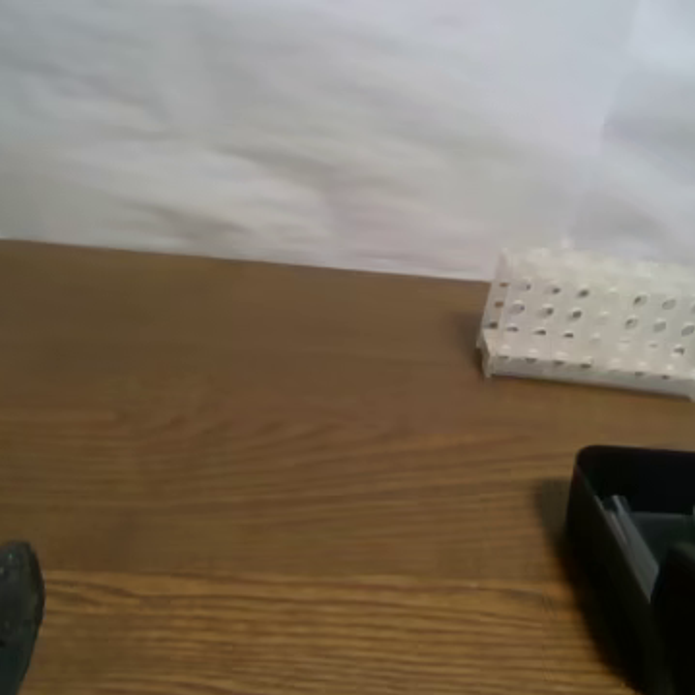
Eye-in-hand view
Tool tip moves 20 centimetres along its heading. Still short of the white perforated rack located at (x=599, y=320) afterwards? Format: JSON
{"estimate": true}

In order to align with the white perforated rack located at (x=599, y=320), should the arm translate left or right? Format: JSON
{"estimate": "right"}

